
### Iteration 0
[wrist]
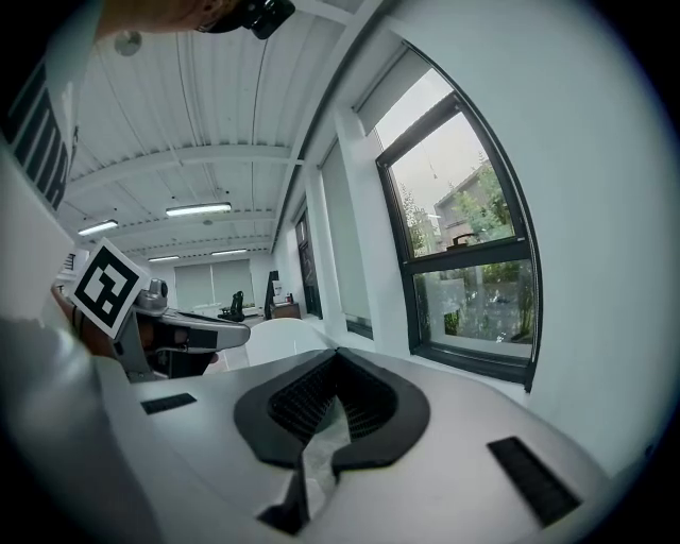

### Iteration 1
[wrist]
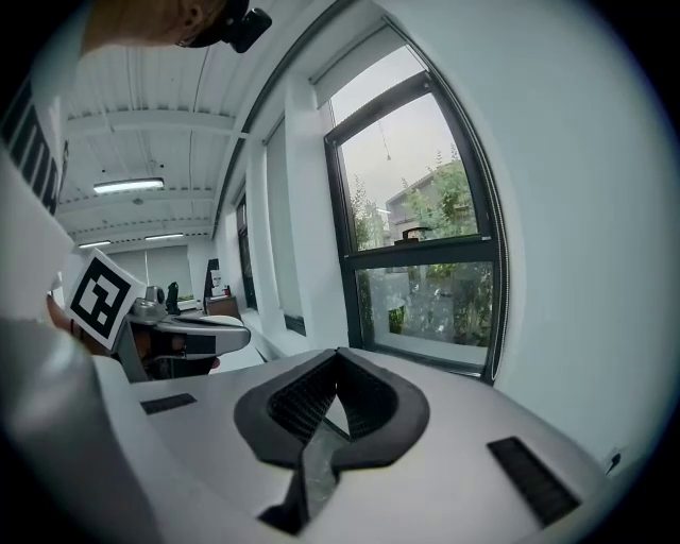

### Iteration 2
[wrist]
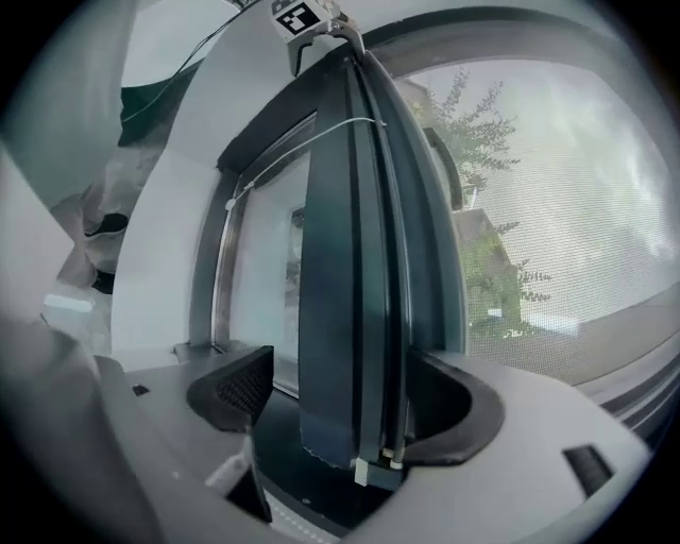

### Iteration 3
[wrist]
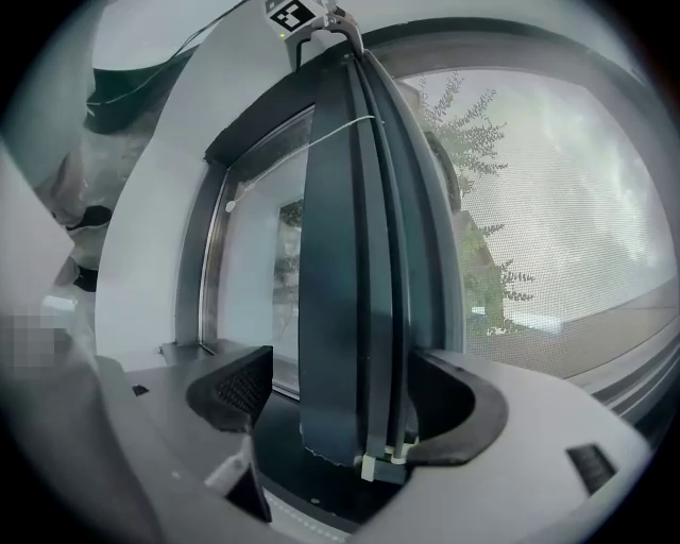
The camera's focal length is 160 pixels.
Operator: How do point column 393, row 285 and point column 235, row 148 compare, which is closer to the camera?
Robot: Point column 393, row 285
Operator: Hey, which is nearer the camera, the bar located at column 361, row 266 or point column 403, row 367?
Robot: Point column 403, row 367
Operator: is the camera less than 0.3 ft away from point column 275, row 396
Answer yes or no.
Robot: No
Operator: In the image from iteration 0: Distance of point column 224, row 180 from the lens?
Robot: 7.0 ft
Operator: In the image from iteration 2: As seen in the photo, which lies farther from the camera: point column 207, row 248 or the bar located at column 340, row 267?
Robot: Point column 207, row 248
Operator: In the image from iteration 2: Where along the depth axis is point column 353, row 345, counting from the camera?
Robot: 0.4 ft
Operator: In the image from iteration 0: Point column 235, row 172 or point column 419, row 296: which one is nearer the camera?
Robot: Point column 419, row 296
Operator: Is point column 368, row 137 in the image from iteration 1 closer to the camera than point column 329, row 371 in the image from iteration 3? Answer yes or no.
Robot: No
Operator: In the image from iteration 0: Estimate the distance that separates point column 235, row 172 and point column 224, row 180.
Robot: 0.9 ft
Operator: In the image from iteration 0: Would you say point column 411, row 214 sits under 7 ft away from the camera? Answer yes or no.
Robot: Yes
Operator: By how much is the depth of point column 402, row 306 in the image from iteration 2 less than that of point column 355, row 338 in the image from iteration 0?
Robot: 5.2 ft
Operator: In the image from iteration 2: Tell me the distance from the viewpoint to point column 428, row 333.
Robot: 0.3 ft
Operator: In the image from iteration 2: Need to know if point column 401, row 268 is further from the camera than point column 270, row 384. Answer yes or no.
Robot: Yes
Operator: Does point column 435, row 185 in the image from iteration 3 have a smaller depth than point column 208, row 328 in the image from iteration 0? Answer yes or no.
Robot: Yes
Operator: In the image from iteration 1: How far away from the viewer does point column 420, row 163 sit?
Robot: 2.1 ft
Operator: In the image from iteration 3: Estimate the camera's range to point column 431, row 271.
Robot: 0.3 ft
